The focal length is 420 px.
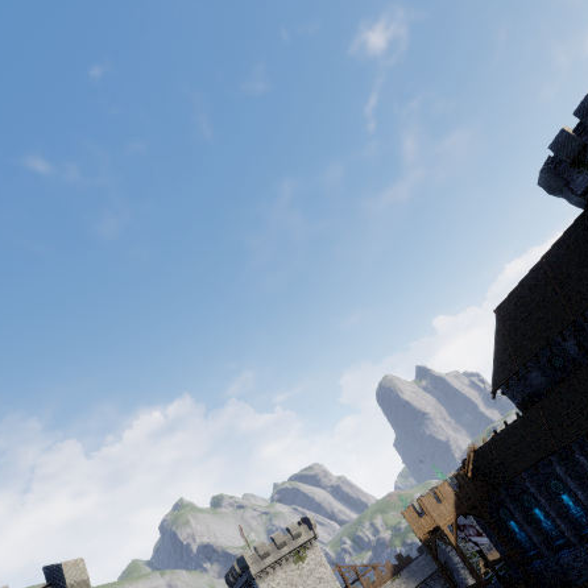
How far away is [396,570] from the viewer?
184 feet

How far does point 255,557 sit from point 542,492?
39.5m

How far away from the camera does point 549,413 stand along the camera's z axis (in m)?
27.5

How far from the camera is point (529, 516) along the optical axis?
28.9 metres

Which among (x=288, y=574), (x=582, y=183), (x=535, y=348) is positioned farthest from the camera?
(x=288, y=574)

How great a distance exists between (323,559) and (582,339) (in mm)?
46433

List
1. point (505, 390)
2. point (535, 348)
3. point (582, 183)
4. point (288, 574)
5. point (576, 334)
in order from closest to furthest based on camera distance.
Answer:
point (582, 183), point (576, 334), point (535, 348), point (505, 390), point (288, 574)

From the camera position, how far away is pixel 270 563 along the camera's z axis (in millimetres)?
52602

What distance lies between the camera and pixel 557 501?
88.2ft

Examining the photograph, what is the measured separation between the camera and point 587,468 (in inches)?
961

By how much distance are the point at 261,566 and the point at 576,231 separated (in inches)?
2061

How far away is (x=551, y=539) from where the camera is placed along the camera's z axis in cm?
2768

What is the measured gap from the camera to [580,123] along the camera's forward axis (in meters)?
25.0

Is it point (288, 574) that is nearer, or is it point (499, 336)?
point (499, 336)

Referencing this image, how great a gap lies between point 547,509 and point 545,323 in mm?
13488

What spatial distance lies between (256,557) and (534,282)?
4769cm

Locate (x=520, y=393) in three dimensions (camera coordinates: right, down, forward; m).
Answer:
(18.24, 8.10, 31.39)

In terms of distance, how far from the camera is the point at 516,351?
3151 cm

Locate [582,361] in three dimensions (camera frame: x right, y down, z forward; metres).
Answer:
(20.05, 4.79, 26.86)

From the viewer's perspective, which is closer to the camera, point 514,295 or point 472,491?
point 472,491

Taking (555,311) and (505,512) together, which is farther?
(505,512)

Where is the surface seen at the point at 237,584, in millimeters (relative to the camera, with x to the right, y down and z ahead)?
(-7573, 40526, 55795)

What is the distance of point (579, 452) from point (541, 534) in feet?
28.1
